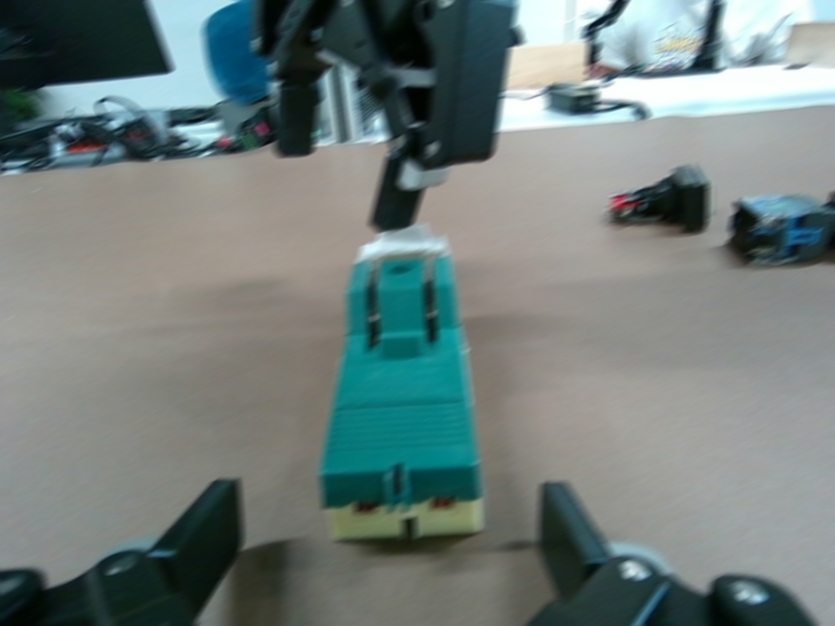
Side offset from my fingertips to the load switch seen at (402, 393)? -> 0.004 meters right, approximately.
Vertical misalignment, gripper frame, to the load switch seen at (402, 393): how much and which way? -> It's 0.039 meters up.
